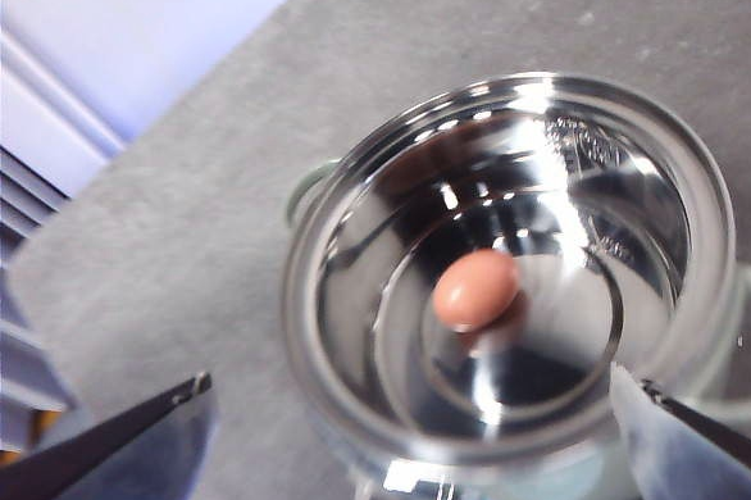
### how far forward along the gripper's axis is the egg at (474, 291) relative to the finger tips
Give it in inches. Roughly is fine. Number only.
8

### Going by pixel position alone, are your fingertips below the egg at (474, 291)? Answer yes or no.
yes

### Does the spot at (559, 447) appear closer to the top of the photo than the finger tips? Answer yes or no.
no

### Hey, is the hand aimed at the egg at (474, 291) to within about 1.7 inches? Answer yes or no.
no

